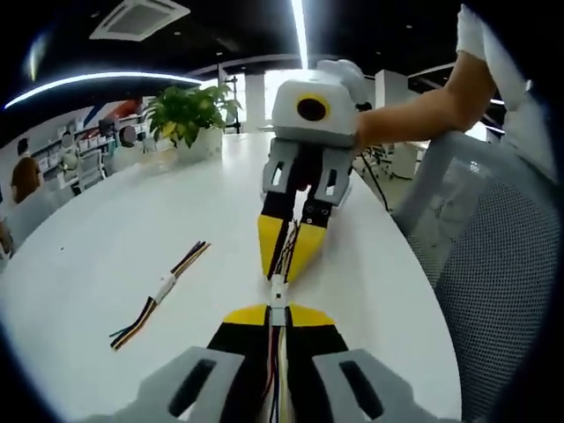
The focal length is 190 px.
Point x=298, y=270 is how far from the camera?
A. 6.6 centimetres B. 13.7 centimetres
B
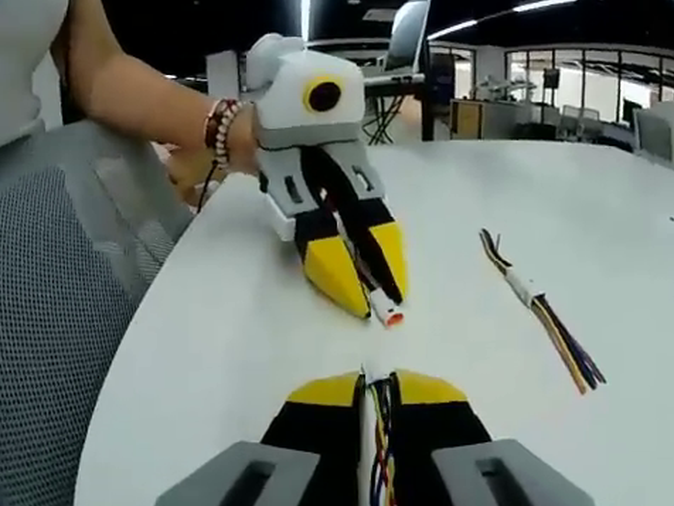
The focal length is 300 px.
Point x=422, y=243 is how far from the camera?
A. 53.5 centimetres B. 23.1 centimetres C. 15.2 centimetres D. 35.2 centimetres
B
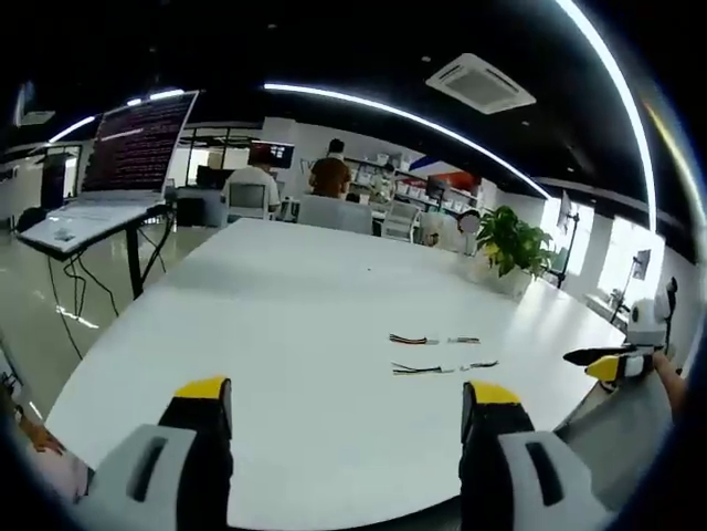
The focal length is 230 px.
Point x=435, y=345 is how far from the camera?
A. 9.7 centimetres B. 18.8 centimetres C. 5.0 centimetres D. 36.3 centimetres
D
